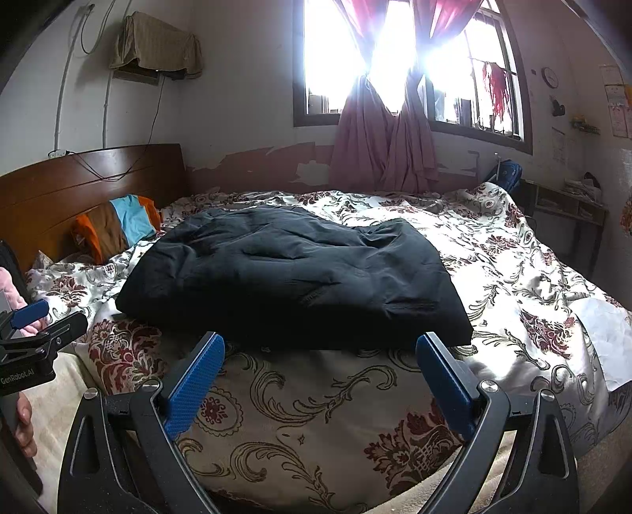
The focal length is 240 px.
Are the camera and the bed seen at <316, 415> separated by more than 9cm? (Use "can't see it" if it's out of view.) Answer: Yep.
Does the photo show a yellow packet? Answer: Nope.
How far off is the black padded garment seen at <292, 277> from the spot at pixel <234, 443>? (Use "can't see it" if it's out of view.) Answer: 20.8cm.
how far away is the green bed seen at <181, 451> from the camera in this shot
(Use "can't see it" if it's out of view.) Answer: can't see it
